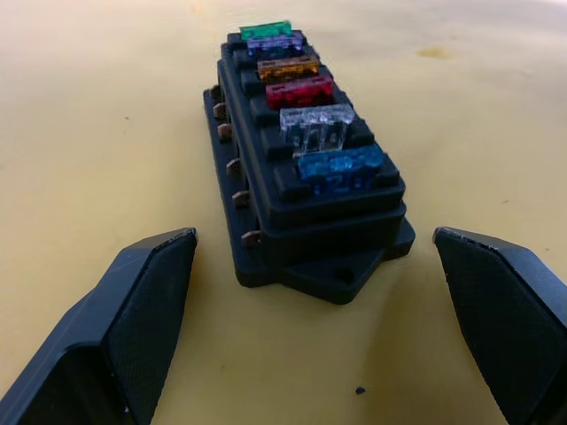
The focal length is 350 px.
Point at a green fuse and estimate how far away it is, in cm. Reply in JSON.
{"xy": [276, 28], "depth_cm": 14.4}
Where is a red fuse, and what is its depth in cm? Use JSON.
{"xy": [310, 92], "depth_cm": 11.3}
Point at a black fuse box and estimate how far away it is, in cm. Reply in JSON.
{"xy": [320, 245], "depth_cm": 9.2}
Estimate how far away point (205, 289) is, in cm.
10.3
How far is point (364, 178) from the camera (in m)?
0.090
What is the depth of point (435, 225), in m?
0.118
